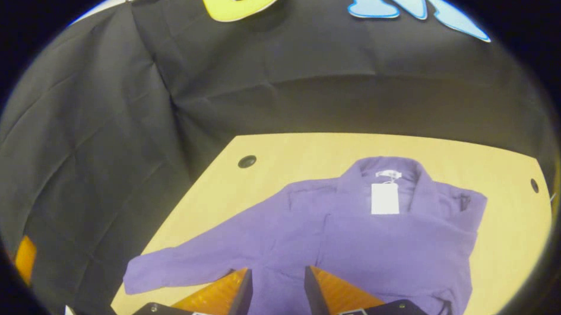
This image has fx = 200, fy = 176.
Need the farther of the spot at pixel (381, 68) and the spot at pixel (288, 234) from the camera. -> It's the spot at pixel (381, 68).
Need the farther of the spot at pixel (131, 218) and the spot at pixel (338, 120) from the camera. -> It's the spot at pixel (131, 218).
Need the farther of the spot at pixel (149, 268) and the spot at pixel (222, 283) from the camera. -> It's the spot at pixel (149, 268).
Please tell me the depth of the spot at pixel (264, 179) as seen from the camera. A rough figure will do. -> The depth is 18 inches.
